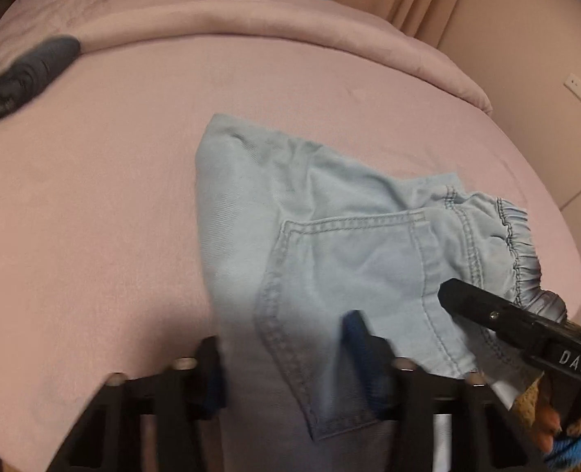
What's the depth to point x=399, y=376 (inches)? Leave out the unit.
2.4
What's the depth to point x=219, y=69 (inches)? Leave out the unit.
9.2
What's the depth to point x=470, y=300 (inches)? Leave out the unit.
4.5
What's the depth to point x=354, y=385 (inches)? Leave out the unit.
3.6
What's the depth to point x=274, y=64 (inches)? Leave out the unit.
10.6
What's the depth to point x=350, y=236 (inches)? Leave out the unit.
5.1
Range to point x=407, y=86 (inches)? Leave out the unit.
14.6
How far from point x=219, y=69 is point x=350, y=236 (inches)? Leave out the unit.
9.5
